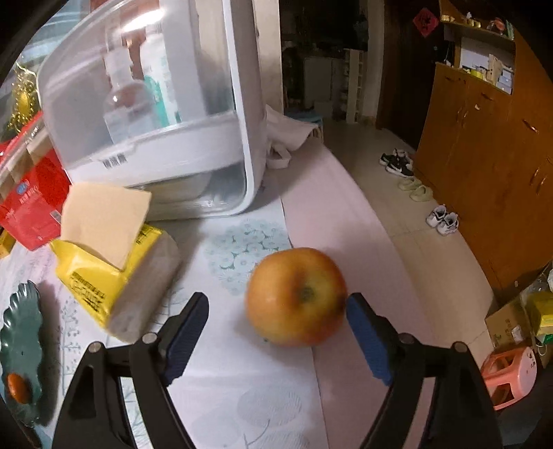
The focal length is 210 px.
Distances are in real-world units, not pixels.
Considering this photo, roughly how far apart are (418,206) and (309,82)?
1920mm

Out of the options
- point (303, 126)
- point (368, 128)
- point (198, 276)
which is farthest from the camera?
point (368, 128)

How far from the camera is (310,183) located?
26.6 centimetres

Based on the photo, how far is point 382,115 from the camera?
2.16 metres

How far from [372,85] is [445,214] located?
2.02m

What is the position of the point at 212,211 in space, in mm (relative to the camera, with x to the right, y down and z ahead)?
(-73, -29, 227)

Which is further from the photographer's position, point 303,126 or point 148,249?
point 303,126

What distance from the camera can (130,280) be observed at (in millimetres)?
132

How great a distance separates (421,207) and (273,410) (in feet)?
5.35

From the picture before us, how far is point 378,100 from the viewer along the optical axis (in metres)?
2.12

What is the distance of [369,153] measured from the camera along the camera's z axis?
1797 mm

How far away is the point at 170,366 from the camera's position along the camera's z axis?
0.06 metres

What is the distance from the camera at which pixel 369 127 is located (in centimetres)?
229.2

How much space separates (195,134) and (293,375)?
0.644ft

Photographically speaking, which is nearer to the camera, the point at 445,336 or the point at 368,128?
the point at 445,336

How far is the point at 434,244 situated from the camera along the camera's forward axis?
3.497 feet

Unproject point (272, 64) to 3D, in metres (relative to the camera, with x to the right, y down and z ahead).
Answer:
(-0.009, -0.303, 0.279)

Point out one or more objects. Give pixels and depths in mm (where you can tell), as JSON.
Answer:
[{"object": "dark doorway", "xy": [325, 45]}, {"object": "pale tiled floor", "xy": [390, 193], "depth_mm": 1395}]
